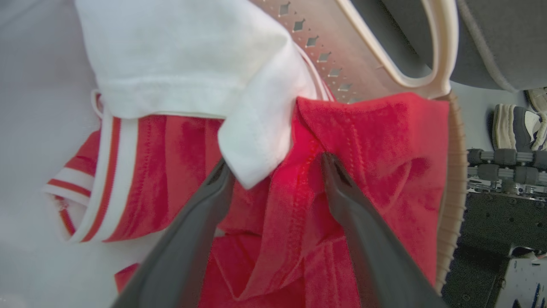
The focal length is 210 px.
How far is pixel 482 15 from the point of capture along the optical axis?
19.1 cm

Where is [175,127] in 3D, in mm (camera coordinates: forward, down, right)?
(104, -14, -49)

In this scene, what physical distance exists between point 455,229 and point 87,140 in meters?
0.211

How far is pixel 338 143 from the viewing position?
0.318 feet

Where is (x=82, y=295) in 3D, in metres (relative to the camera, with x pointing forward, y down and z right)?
(0.117, 0.084, -0.112)

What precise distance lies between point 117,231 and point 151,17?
103 millimetres

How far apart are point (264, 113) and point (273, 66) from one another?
0.020m

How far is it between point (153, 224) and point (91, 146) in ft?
0.180

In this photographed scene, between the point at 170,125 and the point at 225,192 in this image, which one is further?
the point at 170,125

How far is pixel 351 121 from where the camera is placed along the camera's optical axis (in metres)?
0.091

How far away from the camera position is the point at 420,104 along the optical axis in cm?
8.9

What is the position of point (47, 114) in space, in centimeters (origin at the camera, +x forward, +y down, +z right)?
(9.6, -1.9, -11.1)

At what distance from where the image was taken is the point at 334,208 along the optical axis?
8.5 cm

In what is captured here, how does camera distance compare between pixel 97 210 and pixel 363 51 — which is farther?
pixel 363 51

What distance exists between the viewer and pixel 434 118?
9.3cm

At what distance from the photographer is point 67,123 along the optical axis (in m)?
0.105

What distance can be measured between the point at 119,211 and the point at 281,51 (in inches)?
4.23

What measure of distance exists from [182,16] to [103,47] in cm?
3.6

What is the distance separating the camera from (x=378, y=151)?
91 millimetres

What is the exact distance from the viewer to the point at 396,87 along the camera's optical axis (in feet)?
0.392
